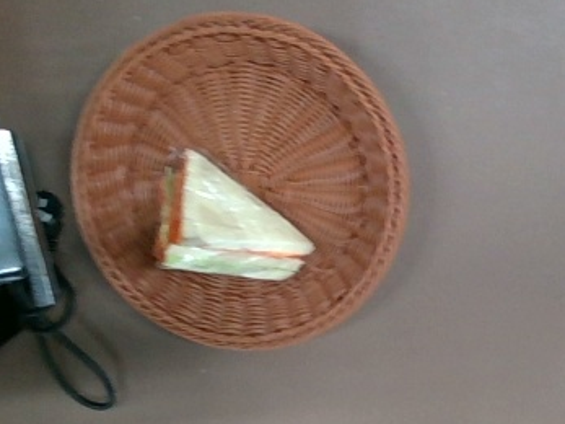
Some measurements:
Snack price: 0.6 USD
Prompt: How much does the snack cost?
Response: 0.6 USD

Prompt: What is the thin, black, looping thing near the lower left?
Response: It looks like a black cable or cord.

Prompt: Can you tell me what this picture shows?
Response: A wrapped triangular sandwich sits in a round brown woven basket on a plain grey-brown surface, with a metallic object and a black cable at the left edge.

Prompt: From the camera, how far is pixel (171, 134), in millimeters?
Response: 604 millimeters

